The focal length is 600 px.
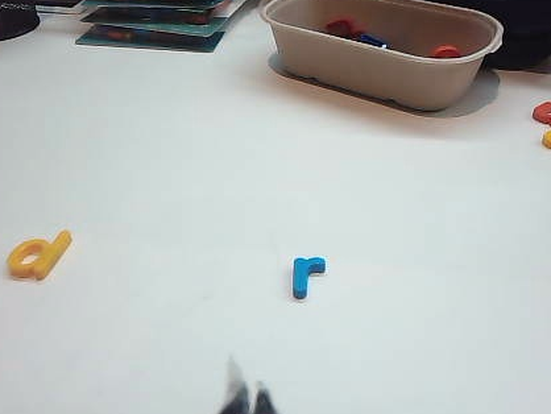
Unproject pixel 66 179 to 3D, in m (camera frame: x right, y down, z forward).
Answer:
(-0.130, -0.017, 0.382)

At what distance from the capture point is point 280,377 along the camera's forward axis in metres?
0.261

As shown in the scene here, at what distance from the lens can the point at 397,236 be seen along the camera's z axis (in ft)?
1.085

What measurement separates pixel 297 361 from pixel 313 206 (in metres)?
0.111

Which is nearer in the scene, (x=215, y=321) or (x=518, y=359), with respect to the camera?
(x=518, y=359)

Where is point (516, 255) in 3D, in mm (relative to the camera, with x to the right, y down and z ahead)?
(128, 26, 317)

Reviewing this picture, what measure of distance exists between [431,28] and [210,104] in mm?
200

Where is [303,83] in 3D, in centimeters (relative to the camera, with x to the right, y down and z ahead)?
(2.3, -10.1, 48.4)

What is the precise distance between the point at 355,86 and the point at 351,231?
166 millimetres

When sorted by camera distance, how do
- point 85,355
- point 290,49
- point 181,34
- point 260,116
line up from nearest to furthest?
point 85,355
point 260,116
point 290,49
point 181,34

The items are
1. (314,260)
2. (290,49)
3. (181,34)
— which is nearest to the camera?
(314,260)

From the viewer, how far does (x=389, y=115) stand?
0.439m

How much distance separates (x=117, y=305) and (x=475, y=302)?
0.172 meters

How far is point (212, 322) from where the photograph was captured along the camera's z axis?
11.26 inches

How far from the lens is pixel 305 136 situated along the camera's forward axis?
41.7 cm

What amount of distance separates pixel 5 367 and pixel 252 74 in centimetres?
30.7

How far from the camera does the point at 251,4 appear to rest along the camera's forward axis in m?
0.639

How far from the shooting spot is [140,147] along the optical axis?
410 millimetres

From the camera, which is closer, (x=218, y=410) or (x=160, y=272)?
(x=218, y=410)

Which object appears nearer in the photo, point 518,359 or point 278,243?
point 518,359

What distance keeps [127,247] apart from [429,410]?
17.6 cm

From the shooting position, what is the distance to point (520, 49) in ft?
1.603

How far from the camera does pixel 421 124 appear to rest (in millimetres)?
427
